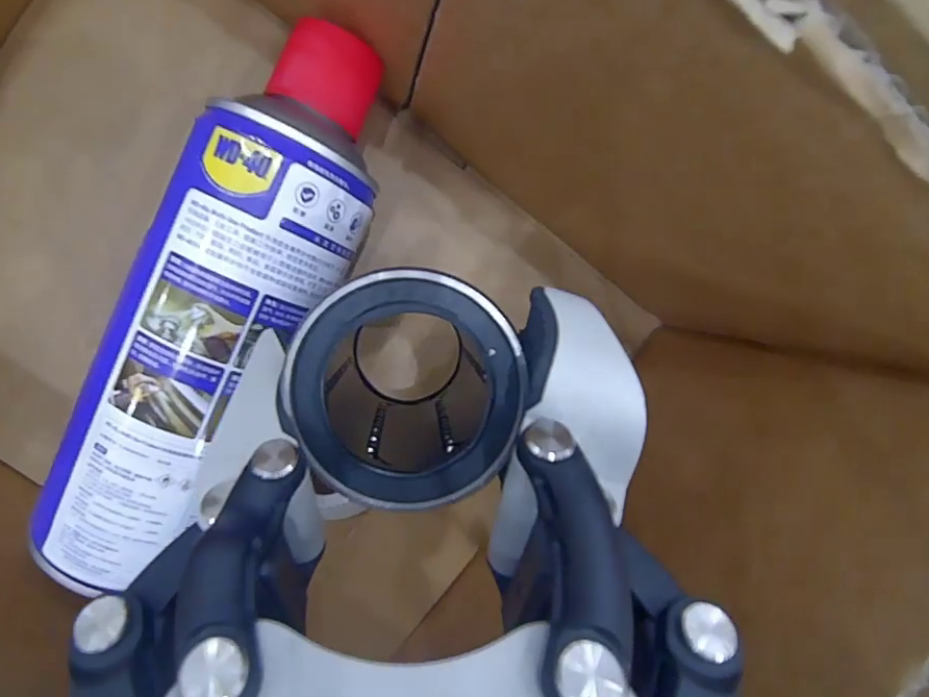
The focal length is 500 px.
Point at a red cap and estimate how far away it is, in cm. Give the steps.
Position in the image: (327, 69)
Edge pixels: (283, 50), (376, 96)
Apparent span = √((376 − 283)² + (96 − 50)²) = 104 px
Physical span ≈ 3.2 cm
Depth = focal length × physical span / apparent span = 500 × 3.2 / 104 = 15.4 cm
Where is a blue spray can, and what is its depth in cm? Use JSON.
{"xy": [219, 305], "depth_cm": 14.4}
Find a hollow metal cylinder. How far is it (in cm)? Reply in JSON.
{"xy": [403, 486], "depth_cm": 10.4}
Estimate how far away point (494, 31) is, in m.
0.108
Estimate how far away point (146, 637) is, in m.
0.067
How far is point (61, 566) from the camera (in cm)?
14.8
